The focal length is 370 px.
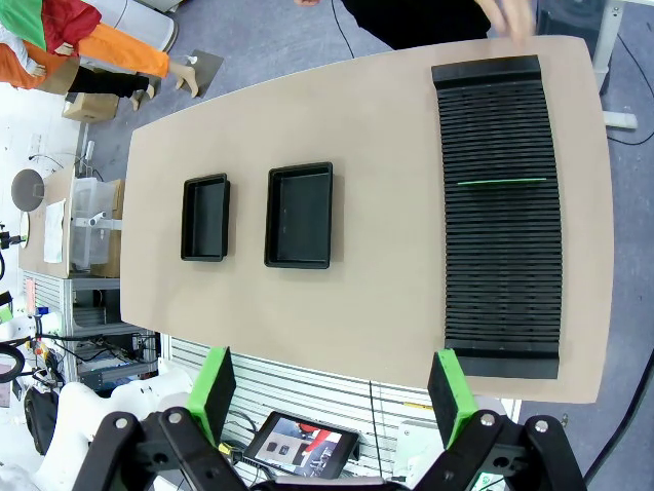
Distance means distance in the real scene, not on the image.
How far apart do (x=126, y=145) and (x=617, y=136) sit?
3135 mm

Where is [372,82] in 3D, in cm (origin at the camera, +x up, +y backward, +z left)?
(30.2, -63.3, -8.4)

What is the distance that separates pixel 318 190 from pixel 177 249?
1.383ft

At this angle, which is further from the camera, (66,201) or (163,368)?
(66,201)

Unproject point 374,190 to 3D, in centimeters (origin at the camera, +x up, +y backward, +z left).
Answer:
(9.5, -62.4, -8.1)

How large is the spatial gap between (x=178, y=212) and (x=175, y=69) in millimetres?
1672

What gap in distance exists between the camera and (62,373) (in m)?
1.601

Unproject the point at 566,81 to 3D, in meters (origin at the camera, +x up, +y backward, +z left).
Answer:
(0.267, -0.462, -0.385)

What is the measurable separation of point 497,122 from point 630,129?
1109 millimetres

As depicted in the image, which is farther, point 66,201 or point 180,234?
point 66,201

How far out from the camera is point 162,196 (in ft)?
2.977

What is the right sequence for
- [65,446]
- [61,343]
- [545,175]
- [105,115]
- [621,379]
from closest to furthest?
[545,175], [65,446], [621,379], [61,343], [105,115]

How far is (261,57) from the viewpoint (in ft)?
6.215

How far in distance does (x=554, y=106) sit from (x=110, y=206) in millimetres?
2272

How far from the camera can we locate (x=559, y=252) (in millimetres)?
455

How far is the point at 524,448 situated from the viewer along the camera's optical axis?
3.23 inches

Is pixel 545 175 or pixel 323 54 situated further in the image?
pixel 323 54

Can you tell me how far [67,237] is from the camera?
5.048 ft

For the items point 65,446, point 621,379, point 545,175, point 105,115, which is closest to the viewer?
point 545,175

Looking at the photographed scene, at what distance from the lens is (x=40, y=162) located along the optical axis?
102.92 inches

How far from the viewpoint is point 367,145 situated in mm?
633

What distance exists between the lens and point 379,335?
0.607 metres

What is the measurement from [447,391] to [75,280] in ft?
6.783
